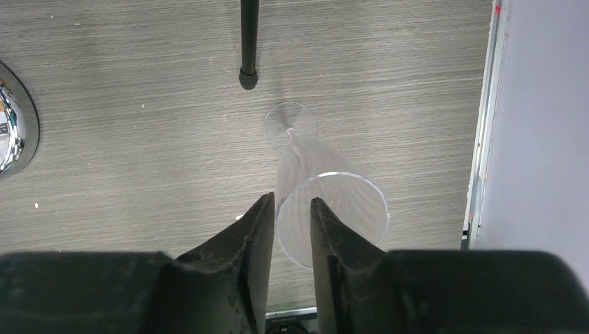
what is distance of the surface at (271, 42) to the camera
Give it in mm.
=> About 305 millimetres from the camera.
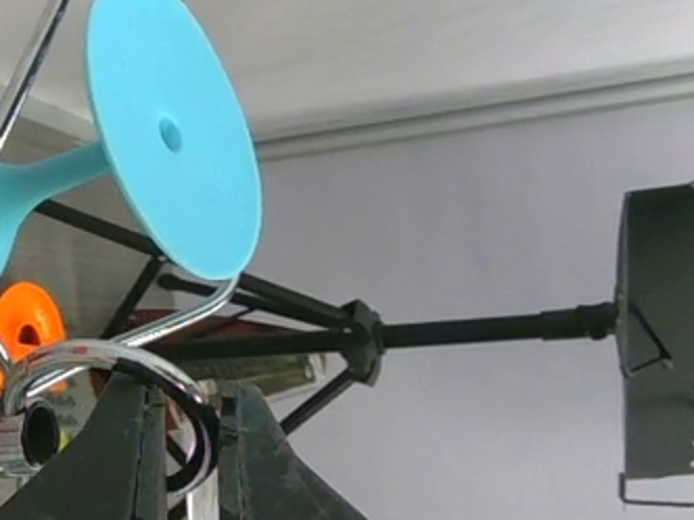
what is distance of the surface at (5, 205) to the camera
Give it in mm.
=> About 225 millimetres from the camera.
